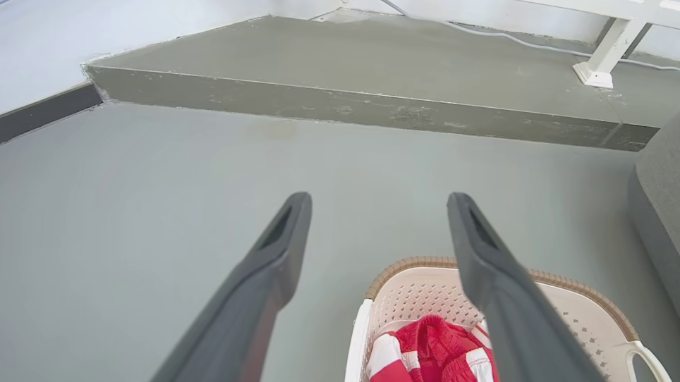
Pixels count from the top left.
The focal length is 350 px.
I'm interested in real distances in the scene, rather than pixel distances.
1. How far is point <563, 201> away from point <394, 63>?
415 millimeters
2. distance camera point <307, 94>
626 millimeters
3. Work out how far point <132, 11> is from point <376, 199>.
521 millimeters
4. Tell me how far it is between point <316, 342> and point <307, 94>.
412 millimeters
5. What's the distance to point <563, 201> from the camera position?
589 millimeters
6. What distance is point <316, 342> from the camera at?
435 millimeters
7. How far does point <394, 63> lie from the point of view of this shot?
684 millimeters
